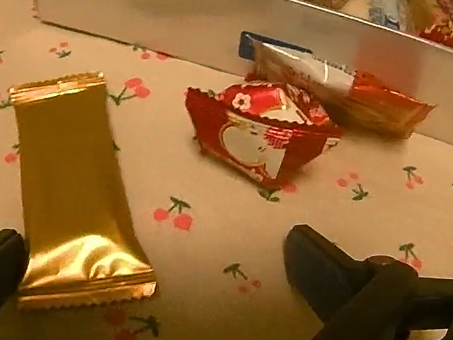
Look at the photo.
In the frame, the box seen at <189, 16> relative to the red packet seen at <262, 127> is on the left.
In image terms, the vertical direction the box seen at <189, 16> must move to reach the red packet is down.
